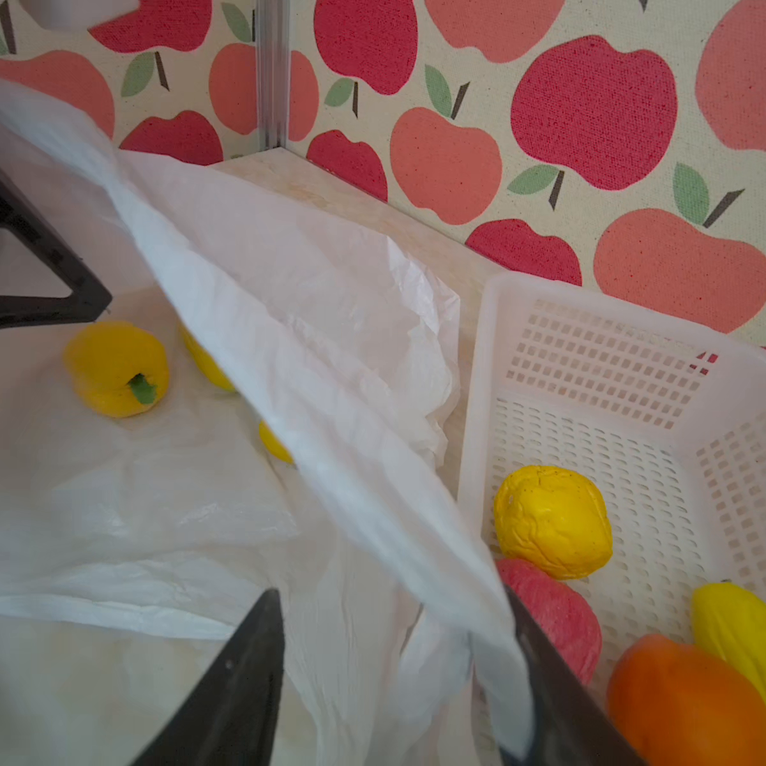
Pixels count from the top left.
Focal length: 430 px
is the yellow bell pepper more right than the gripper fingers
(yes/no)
No
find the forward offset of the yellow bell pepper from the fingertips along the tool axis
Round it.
8 inches
